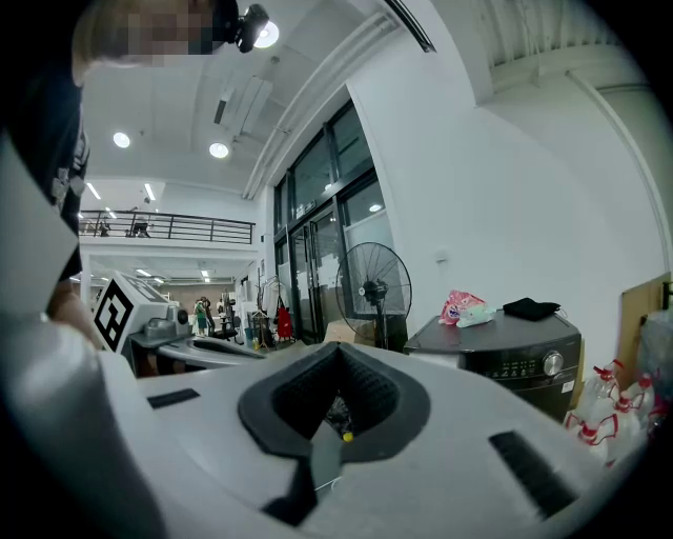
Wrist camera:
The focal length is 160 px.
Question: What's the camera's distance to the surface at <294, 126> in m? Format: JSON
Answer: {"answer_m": 2.89}

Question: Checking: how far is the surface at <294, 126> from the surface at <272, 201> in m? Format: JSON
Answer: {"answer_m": 2.12}

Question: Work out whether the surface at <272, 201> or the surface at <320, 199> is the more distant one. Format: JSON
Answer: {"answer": "surface at <272, 201>"}

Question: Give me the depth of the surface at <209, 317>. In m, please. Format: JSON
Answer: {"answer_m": 2.68}

